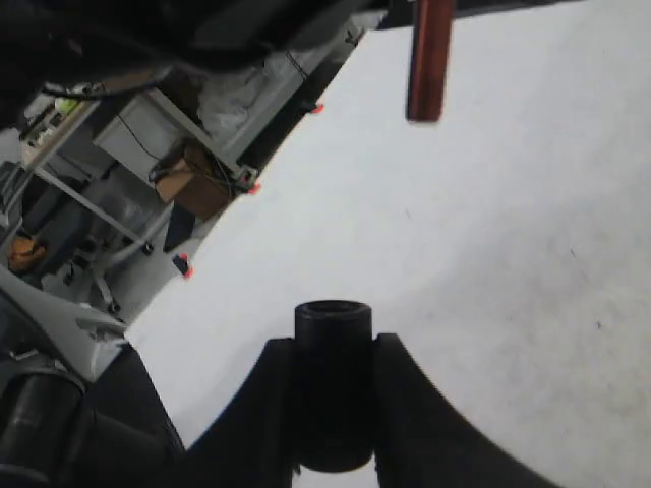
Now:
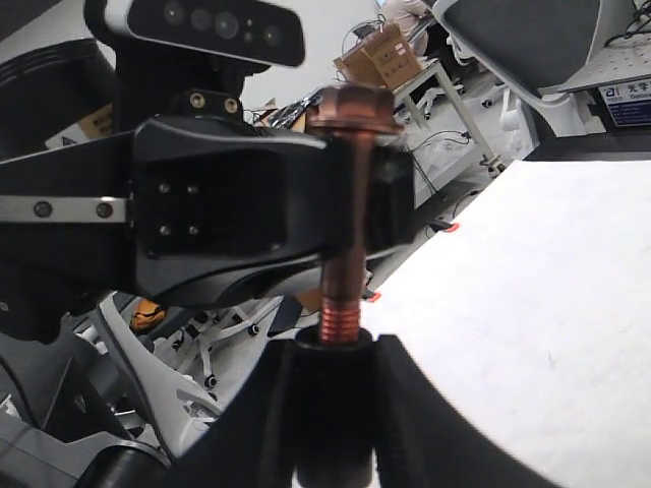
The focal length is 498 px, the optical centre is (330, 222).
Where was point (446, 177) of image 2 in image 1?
[316, 58]
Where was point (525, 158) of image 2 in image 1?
[378, 26]
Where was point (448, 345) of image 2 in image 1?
[326, 217]
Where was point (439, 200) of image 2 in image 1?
[311, 85]
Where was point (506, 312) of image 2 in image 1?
[372, 178]
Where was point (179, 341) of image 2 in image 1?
[69, 274]
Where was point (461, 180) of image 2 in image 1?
[331, 61]
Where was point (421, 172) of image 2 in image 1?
[290, 58]
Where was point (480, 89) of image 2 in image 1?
out of view
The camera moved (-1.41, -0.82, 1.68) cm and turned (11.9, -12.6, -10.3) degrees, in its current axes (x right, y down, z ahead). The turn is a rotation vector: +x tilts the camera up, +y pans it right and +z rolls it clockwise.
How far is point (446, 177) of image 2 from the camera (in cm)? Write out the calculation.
In image 1: (316, 58)
Lens distortion: small
Corrected for the turn = (316, 58) rotated by (-11.9, 12.6, 10.3) degrees = (445, 174)
Parallax in y = 174 - 177 = -3 px, too small to triangulate
Depth ≈ 222.4 cm
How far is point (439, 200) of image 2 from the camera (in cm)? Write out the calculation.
In image 1: (311, 85)
Lens distortion: small
Corrected for the turn = (311, 85) rotated by (-11.9, 12.6, 10.3) degrees = (436, 199)
Parallax in x = 436 - 439 = -3 px, too small to triangulate
Depth ≈ 229.7 cm
